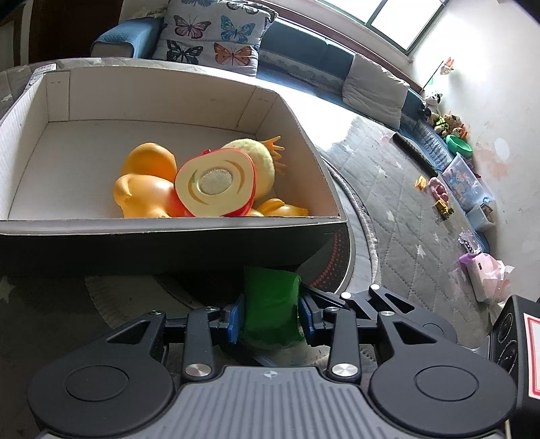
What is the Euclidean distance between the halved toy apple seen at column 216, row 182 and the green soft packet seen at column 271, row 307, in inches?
3.1 in
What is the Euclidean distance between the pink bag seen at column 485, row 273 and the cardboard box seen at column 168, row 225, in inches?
18.9 in
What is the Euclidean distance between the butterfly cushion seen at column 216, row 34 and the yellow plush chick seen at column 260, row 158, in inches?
52.7 in
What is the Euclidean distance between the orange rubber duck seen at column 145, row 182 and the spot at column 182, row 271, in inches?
2.6 in
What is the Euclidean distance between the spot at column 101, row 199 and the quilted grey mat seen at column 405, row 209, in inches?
15.9 in
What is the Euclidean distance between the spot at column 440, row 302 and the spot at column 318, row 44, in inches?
68.9 in
